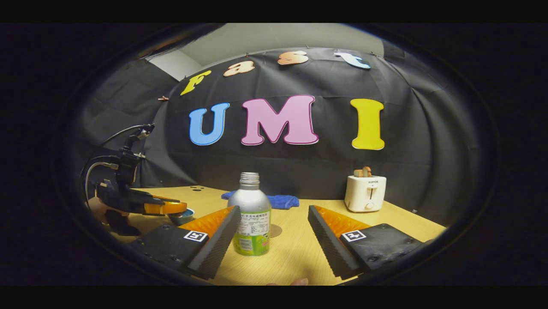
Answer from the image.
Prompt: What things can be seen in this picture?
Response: Bottle, toaster, table, colourful letters, gripper jaws, black backdrop, blue item.

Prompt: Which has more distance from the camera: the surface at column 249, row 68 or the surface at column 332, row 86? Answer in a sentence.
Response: Of the surface at column 332, row 86 and the surface at column 249, row 68, the one sitting further away is the surface at column 249, row 68.

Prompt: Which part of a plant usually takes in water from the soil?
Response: The roots usually take in water from the soil.

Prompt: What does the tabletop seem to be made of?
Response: The tabletop seems to be made of light-coloured wood.

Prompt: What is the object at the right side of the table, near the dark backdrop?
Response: A white toaster.

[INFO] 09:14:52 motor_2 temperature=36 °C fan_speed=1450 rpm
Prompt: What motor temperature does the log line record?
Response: The log line records a motor temperature of 36 °C.

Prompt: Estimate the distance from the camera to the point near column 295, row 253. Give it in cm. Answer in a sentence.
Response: The point near column 295, row 253 lies at roughly 18.1 cm from the camera.

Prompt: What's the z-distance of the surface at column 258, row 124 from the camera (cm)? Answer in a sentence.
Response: The depth of the surface at column 258, row 124 is 61.0 cm.

